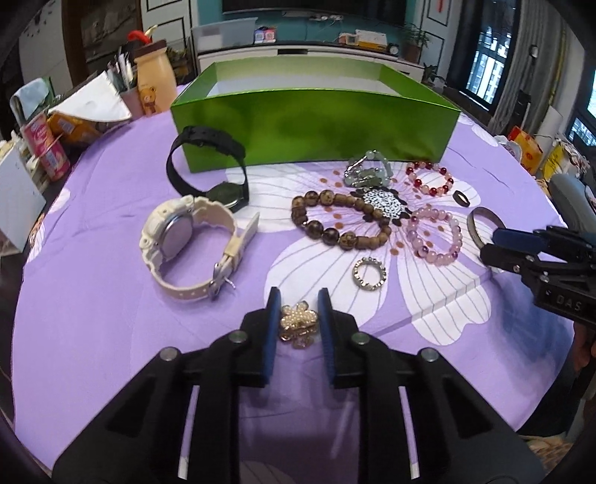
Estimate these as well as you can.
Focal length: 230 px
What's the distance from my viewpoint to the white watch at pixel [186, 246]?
Maybe 5.9 in.
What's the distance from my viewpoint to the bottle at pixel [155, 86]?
Maybe 10.4 in.
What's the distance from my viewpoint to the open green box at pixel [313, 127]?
Maybe 7.0 in.
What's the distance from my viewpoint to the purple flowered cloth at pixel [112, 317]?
Maybe 4.4 in.
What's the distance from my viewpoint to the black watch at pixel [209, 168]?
Maybe 7.7 in.
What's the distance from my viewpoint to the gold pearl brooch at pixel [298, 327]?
Maybe 4.3 in.
